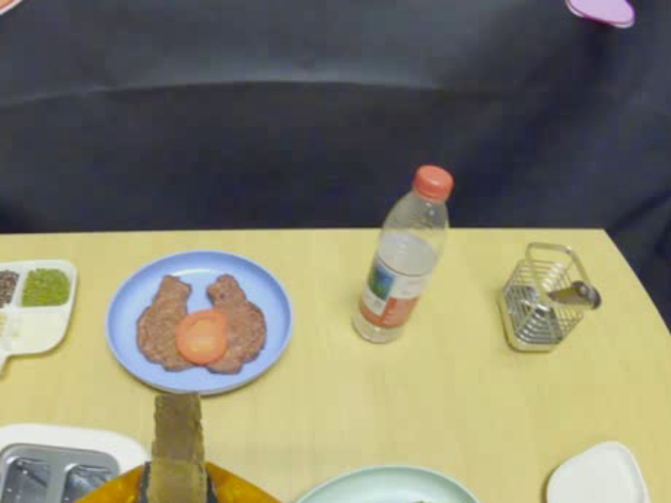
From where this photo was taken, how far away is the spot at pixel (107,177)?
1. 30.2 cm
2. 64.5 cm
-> 2.
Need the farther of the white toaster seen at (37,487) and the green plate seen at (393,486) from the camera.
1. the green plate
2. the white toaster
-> 1.
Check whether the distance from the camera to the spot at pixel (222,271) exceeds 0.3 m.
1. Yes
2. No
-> 1.
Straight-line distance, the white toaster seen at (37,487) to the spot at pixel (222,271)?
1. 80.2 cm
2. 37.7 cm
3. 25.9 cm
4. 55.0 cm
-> 2.
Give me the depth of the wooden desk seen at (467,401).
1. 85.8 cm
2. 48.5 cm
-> 2.
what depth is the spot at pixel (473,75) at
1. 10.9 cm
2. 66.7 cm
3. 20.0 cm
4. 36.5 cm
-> 2.
